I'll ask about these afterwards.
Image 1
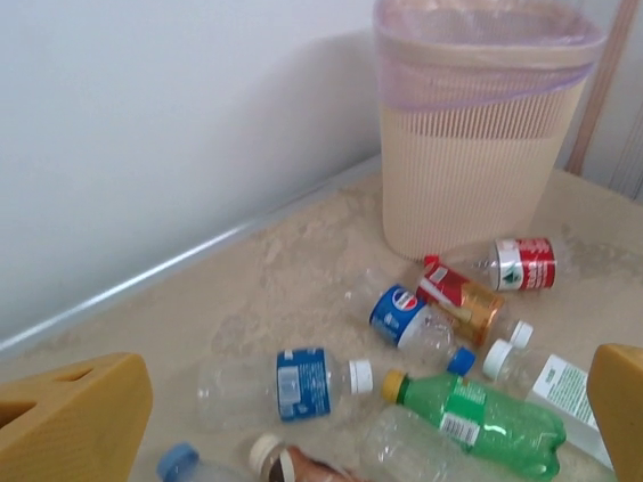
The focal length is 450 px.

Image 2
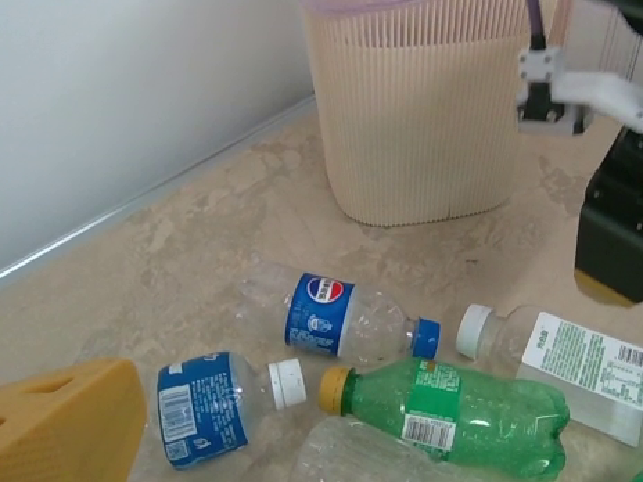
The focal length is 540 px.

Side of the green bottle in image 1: right.
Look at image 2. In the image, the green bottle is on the right.
